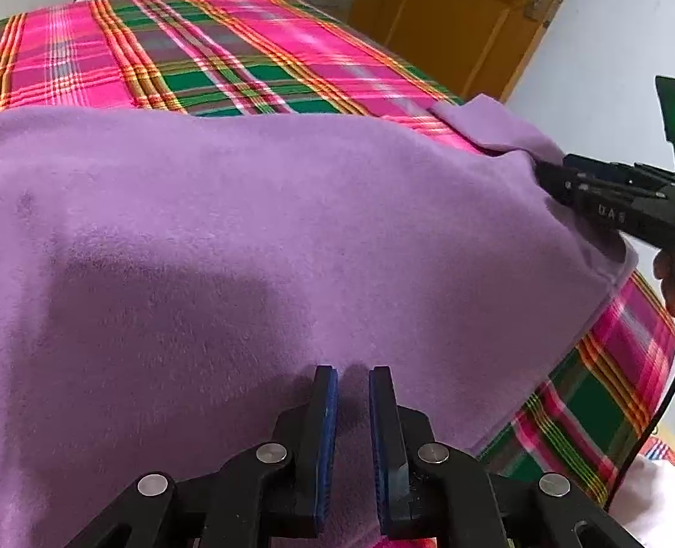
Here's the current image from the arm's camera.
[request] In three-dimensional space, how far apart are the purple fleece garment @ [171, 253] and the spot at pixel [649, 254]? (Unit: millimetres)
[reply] 1297 millimetres
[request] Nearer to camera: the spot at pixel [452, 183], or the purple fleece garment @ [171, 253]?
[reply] the purple fleece garment @ [171, 253]
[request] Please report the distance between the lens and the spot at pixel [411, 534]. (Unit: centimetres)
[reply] 6.3 centimetres
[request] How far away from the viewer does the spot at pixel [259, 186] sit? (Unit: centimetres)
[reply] 16.5 centimetres
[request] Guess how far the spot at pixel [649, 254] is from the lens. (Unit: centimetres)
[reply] 91.9 centimetres
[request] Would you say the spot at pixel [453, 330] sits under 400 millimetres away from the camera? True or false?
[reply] true
